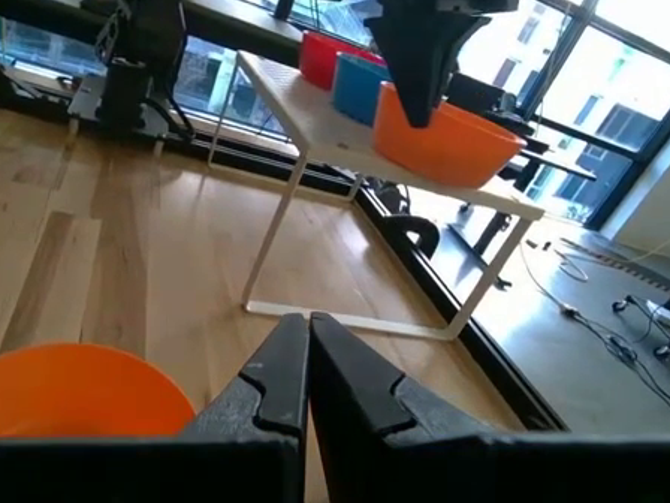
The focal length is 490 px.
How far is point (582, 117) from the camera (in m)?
3.891
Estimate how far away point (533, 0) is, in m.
3.363
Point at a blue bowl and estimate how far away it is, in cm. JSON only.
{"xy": [361, 75], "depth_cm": 45.9}
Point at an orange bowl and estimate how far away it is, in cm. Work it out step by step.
Location: (456, 151)
Endpoints: (376, 114), (499, 168)
Apparent size = √((499 − 376)² + (168 − 114)²) = 134 px
Real size ≈ 10.6 cm
Depth = focal length × real size ÷ apparent size = 490 × 10.6 ÷ 134 = 38.8 cm
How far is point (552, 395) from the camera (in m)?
1.961
